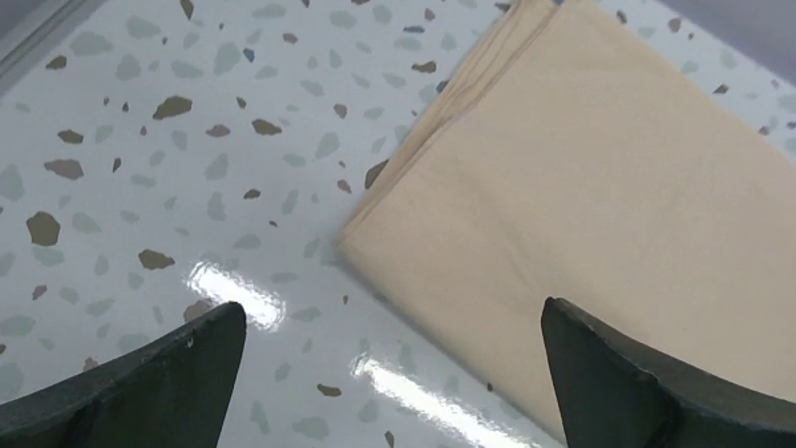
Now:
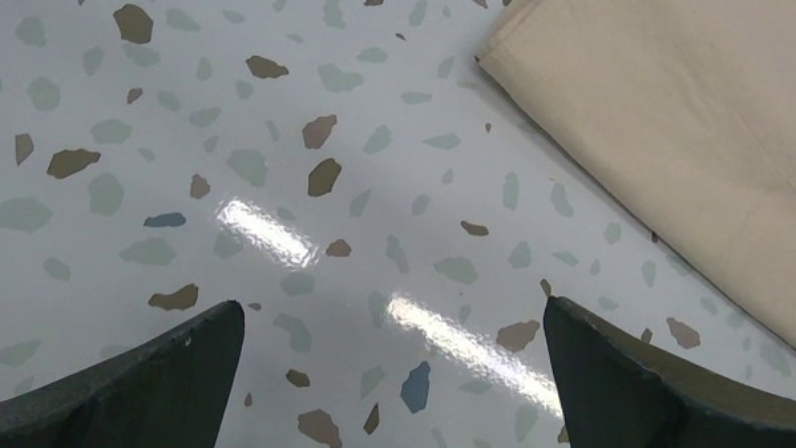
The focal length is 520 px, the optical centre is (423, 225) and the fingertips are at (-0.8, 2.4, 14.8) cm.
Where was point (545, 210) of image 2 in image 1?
[392, 370]
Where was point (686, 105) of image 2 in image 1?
[513, 273]
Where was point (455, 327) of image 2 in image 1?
out of view
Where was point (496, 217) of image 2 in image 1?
[348, 379]
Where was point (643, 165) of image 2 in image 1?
[479, 326]
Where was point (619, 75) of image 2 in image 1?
[453, 252]
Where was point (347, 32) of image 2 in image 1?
[227, 223]
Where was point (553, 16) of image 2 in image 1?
[394, 208]
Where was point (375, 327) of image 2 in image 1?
out of view
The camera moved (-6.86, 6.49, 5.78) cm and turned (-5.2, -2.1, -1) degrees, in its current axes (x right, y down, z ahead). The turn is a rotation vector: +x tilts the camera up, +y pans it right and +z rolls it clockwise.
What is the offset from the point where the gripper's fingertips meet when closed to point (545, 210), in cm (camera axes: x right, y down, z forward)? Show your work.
Match in image 1: (392, 370)
Lens distortion: small
Without the rotation = (392, 370) rotated by (5.2, 2.1, 1) degrees = (409, 320)
Disparity in x = 409 - 545 = -136 px
Pixels from centre = 409 - 423 = -14 px
Depth = (focal length × move right - pixels from centre × move ahead) / disparity = (520 × (-6.86) - (-14) × 5.78) / (-136) = (-3567.2 - (-80.92)) / (-136) = -3486.28 / (-136) = 25.6 cm
Right of the camera = (x - centre x) × depth / focal length = (545 - 423) × 25.6 / 520 = 6.0 cm
Down from the camera = (y - centre y) × depth / focal length = (210 - 225) × 25.6 / 520 = -0.7 cm
Offset = (right, down, depth) - fingertips = (6.0, -0.7, 25.6) - (-0.8, 2.4, 14.8) = (6.8, -3.1, 10.8) cm
Between the fingers? no
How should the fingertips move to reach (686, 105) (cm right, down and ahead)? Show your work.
Match in image 1: (513, 273)
Lens distortion: small
Without the rotation = (513, 273) rotated by (5.2, 2.1, 1) degrees = (532, 228)
Disparity in x = 532 - 686 = -154 px
Pixels from centre = 532 - 423 = 109 px
Depth = (focal length × move right - pixels from centre × move ahead) / disparity = (520 × (-6.86) - 109 × 5.78) / (-154) = (-3567.2 - 630.02) / (-154) = -4197.22 / (-154) = 27.3 cm
Right of the camera ≈ 14.0 cm
Down from the camera ≈ -6.3 cm
Offset = (right, down, depth) - fingertips = (14.0, -6.3, 27.3) - (-0.8, 2.4, 14.8) = (14.8, -8.7, 12.5) cm
Between the fingers? no
